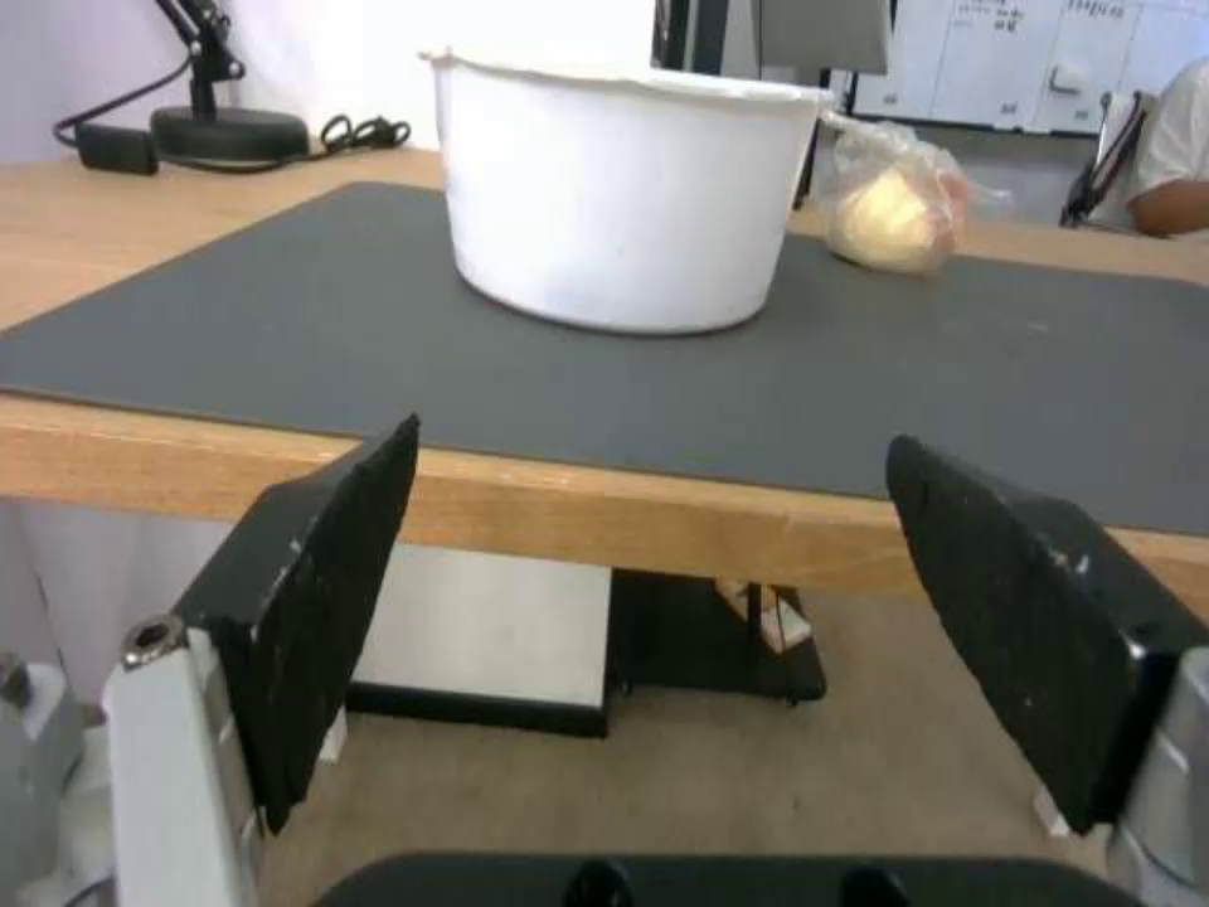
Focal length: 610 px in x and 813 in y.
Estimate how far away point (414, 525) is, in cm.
21.8
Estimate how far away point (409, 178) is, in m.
0.622
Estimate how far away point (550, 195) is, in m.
0.283
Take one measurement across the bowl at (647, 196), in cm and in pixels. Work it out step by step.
Real size ~ 18.4 cm
Edges: (441, 152), (784, 226)
Size in the image = sqrt((784 - 441)**2 + (226 - 152)**2) = 351 px
